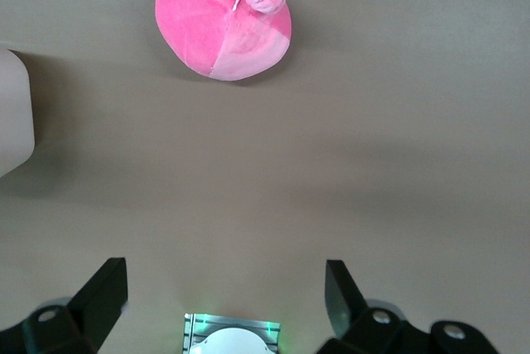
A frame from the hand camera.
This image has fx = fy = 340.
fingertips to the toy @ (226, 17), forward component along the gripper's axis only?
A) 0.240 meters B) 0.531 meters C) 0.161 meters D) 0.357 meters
A) 0.240 meters
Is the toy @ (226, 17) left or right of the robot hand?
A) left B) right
A) left
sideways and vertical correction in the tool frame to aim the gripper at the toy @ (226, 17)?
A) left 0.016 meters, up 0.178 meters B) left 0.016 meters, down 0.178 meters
A) left 0.016 meters, up 0.178 meters
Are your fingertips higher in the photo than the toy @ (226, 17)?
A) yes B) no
B) no
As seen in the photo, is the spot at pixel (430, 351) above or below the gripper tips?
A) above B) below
B) below
